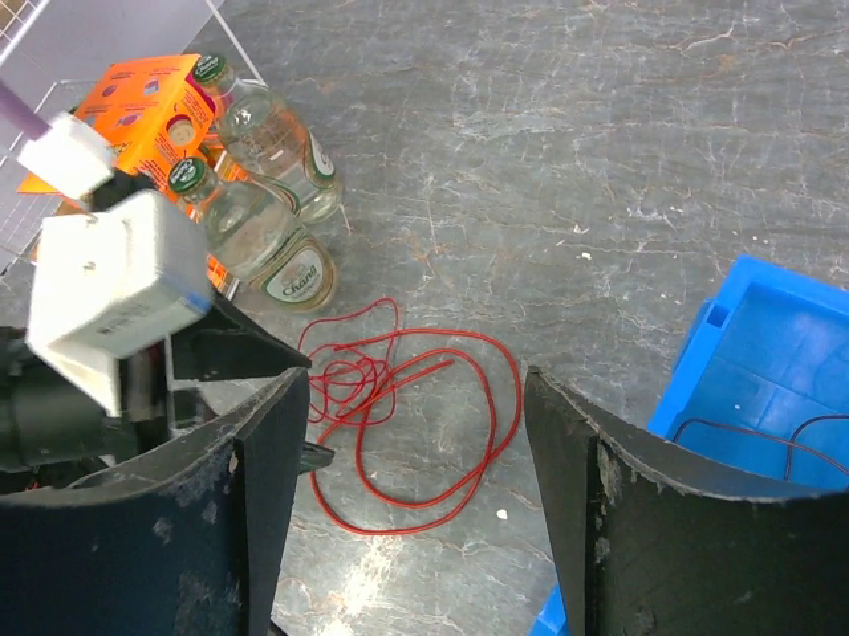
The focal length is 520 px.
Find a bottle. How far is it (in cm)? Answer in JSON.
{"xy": [258, 239], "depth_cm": 36.2}
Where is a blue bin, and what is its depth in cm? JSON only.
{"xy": [762, 365], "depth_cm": 30.0}
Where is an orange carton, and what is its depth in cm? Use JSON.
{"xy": [146, 106], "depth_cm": 40.4}
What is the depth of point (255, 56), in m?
0.629
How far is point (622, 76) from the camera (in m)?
0.458
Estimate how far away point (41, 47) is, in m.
0.605
